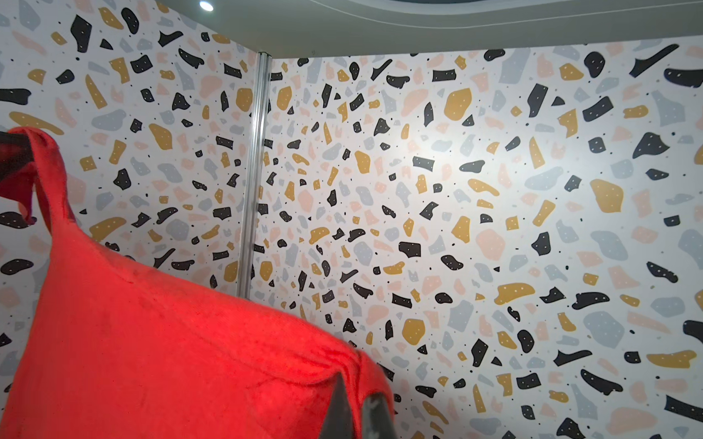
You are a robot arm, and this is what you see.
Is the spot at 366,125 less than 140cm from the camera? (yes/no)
Yes.
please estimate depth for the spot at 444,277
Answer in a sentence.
Relative to the camera, the spot at 444,277 sits at a depth of 63.0cm.
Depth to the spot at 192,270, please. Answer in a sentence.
The spot at 192,270 sits 80.5cm from the camera.
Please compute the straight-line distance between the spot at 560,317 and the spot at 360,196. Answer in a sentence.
The segment joining the spot at 560,317 and the spot at 360,196 has a length of 48.7cm.
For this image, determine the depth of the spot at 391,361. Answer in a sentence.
In this image, the depth of the spot at 391,361 is roughly 69.9cm.
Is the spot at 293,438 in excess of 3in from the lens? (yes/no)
Yes.
